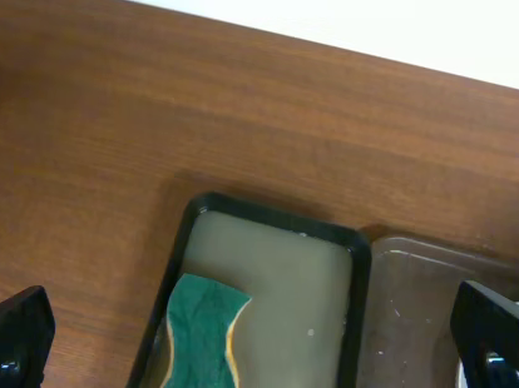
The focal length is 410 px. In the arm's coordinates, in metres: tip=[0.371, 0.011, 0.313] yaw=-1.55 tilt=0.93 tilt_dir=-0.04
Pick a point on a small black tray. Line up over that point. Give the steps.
Small black tray: at (211, 202)
Going straight down, the gripper lands at: (222, 354)
Gap right in the image ≈ -0.018 m
Gap up in the image ≈ 0.147 m
Image right, in the arm's axes = (cos(yaw), sin(yaw)) = (cos(-1.55), sin(-1.55)) = (0.021, -1.000)
Image up, in the arm's axes = (-sin(yaw), cos(yaw)) = (1.000, 0.021)
Move = gap right * image right + gap up * image up = -0.018 * (0.021, -1.000) + 0.147 * (1.000, 0.021) = (0.147, 0.021) m
New position = tip + move = (0.371, 0.011) + (0.147, 0.021) = (0.518, 0.032) m
Distance to move = sqrt(0.147^2 + 0.021^2) = 0.148 m
Lined up before moving (within 0.02 m)? 0.148 >= 0.02, so no
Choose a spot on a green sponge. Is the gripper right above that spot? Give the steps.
Green sponge: at (206, 304)
Going straight down, the gripper lands at: (222, 354)
Gap right in the image ≈ -0.016 m
Gap up in the image ≈ 0.040 m
Image right, in the arm's axes = (cos(yaw), sin(yaw)) = (cos(-1.55), sin(-1.55)) = (0.021, -1.000)
Image up, in the arm's axes = (-sin(yaw), cos(yaw)) = (1.000, 0.021)
Move = gap right * image right + gap up * image up = -0.016 * (0.021, -1.000) + 0.040 * (1.000, 0.021) = (0.040, 0.017) m
New position = tip + move = (0.371, 0.011) + (0.040, 0.017) = (0.411, 0.028) m
Distance to move = sqrt(0.040^2 + 0.017^2) = 0.043 m
Lined up (within 0.02 m)? 0.043 >= 0.02, so no
